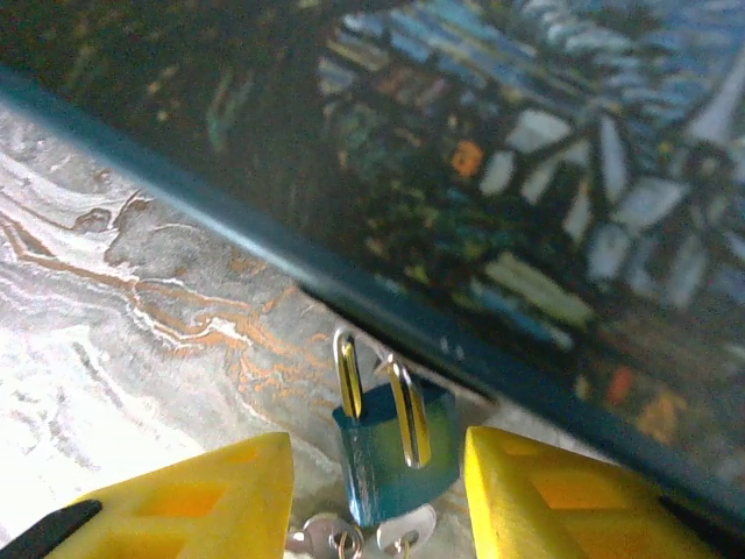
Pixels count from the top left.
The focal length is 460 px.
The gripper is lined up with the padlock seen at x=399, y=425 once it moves 0.2 inches to the right and 0.2 inches up.
